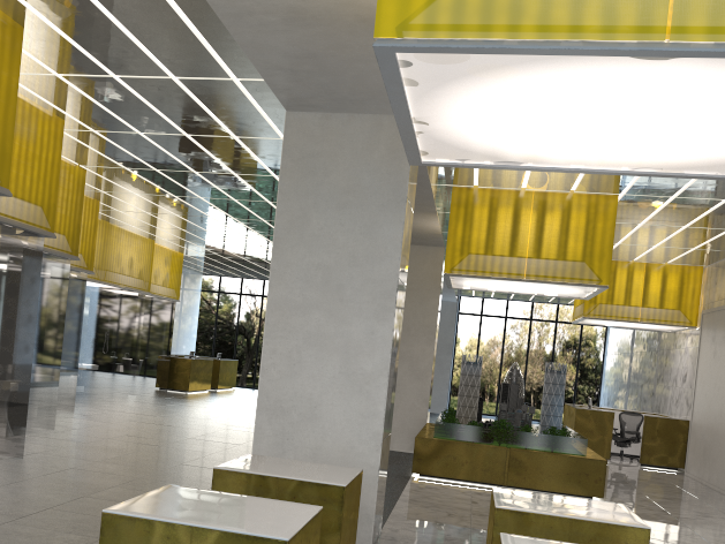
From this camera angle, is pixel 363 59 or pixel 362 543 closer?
pixel 363 59

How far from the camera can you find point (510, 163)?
352 inches

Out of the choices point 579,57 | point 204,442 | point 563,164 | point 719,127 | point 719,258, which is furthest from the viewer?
point 719,258

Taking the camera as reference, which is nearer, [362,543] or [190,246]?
[362,543]

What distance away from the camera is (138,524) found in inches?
248

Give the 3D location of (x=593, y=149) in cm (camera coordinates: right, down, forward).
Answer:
(175, -93, 819)

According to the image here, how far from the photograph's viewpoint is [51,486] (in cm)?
1358

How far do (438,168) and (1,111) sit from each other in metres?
9.28

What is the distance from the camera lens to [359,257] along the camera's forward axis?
1245cm

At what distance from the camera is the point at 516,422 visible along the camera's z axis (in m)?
22.2

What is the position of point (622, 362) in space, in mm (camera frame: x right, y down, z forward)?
(10839, 3938, 44241)

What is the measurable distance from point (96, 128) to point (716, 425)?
56.7ft

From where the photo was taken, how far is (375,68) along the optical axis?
419 inches

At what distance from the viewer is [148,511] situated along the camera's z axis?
6508 mm

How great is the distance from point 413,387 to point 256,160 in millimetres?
9162

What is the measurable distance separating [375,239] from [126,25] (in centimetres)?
392

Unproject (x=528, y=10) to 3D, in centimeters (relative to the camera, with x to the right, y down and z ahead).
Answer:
(88, -141, 574)

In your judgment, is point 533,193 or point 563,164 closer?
point 563,164

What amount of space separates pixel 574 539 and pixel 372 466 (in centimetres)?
370

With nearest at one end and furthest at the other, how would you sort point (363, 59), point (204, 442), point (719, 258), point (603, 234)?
point (363, 59)
point (603, 234)
point (204, 442)
point (719, 258)

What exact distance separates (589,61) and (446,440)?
15.0 m

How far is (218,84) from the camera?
13.7 metres

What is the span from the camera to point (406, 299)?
26.2 meters
